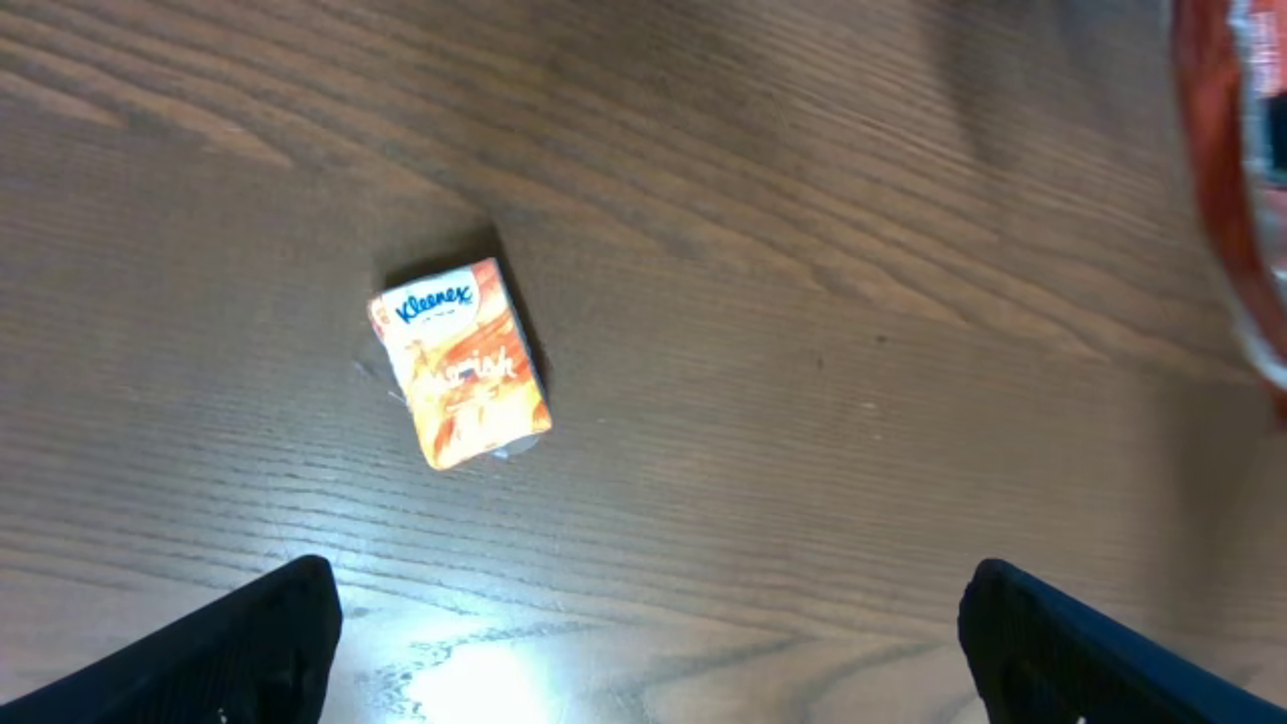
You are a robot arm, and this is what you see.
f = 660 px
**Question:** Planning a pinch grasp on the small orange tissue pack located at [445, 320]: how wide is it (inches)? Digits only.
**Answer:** 2

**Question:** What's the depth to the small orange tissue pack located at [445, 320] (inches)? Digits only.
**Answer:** 10

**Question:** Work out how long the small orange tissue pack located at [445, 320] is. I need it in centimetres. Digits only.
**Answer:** 7

